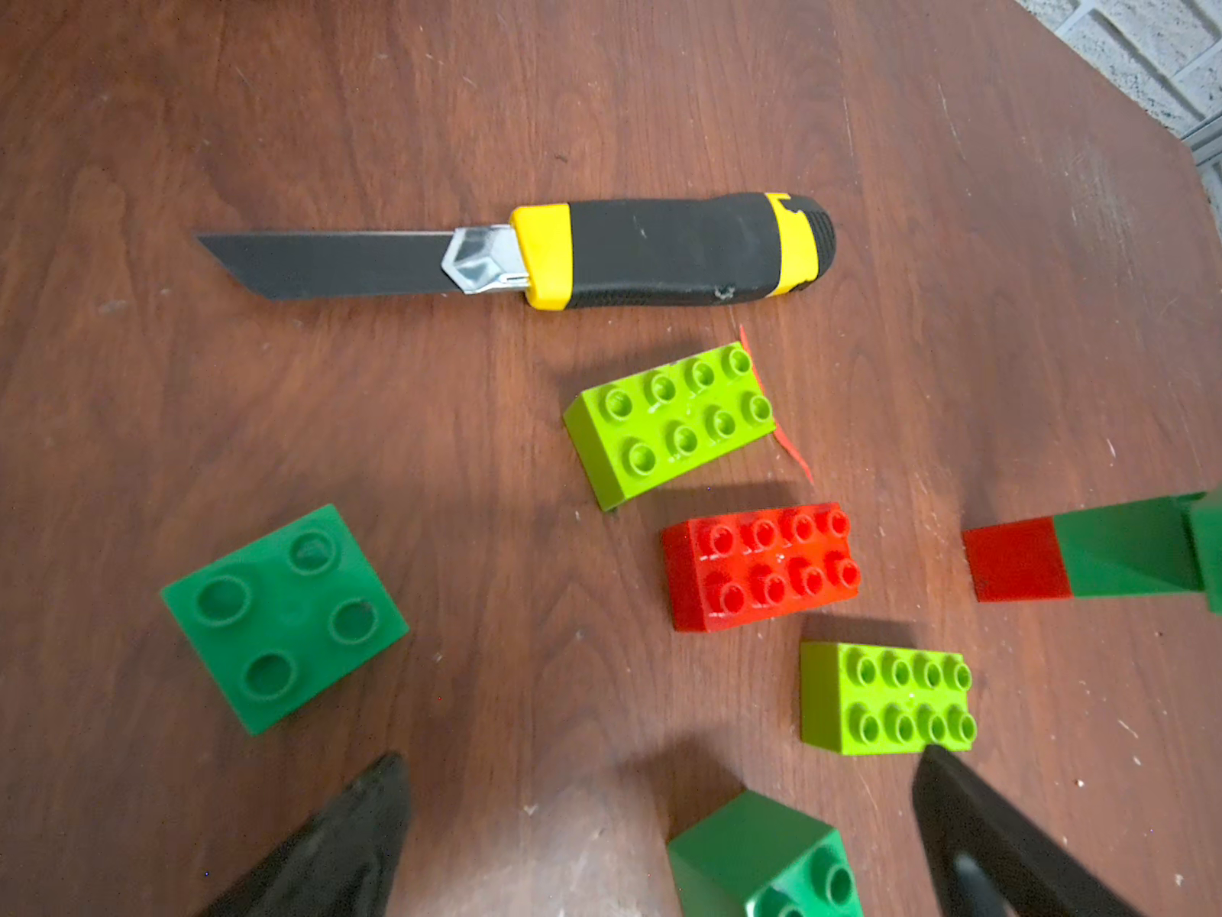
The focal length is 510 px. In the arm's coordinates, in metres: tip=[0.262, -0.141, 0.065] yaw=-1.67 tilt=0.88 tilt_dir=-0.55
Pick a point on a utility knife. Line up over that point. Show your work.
Utility knife: at (661, 250)
Where the gripper would land: (576, 723)
Offset right in the picture ≈ 0.016 m
Offset up in the picture ≈ 0.137 m
Picture right, in the arm's axes = (cos(yaw), sin(yaw)) = (cos(-1.67), sin(-1.67)) = (-0.099, -0.995)
Picture up, in the arm's axes = (-sin(yaw), cos(yaw)) = (0.995, -0.099)
Move = offset right × picture right + offset up × picture up = 0.016 × (-0.099, -0.995) + 0.137 × (0.995, -0.099) = (0.135, -0.029) m
Target = tip + move = (0.262, -0.141) + (0.135, -0.029) = (0.397, -0.170) m
Length of the move = √(0.135² + (-0.029)²) = 0.138 m
Lined up before moving (within 0.02 m)? 0.138 ≥ 0.02, so no
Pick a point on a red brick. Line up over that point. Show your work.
Red brick: at (764, 567)
Where the gripper would land: (576, 723)
Offset right in the picture ≈ 0.052 m
Offset up in the picture ≈ 0.040 m
Picture right, in the arm's axes = (cos(yaw), sin(yaw)) = (cos(-1.67), sin(-1.67)) = (-0.099, -0.995)
Picture up, in the arm's axes = (-sin(yaw), cos(yaw)) = (0.995, -0.099)
Move = offset right × picture right + offset up × picture up = 0.052 × (-0.099, -0.995) + 0.040 × (0.995, -0.099) = (0.035, -0.056) m
Target = tip + move = (0.262, -0.141) + (0.035, -0.056) = (0.297, -0.197) m
Length of the move = √(0.035² + (-0.056)²) = 0.066 m
Lined up before moving (within 0.02 m)? 0.066 ≥ 0.02, so no
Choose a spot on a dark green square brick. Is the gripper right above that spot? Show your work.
Dark green square brick: at (764, 857)
Where the gripper would land: (576, 723)
Offset right in the picture ≈ 0.040 m
Offset up in the picture ≈ -0.028 m
Picture right, in the arm's axes = (cos(yaw), sin(yaw)) = (cos(-1.67), sin(-1.67)) = (-0.099, -0.995)
Picture up, in the arm's axes = (-sin(yaw), cos(yaw)) = (0.995, -0.099)
Move = offset right × picture right + offset up × picture up = 0.040 × (-0.099, -0.995) + (-0.028) × (0.995, -0.099) = (-0.032, -0.037) m
Target = tip + move = (0.262, -0.141) + (-0.032, -0.037) = (0.230, -0.178) m
Length of the move = √((-0.032)² + (-0.037)²) = 0.049 m
Lined up (within 0.02 m)? 0.049 ≥ 0.02, so no
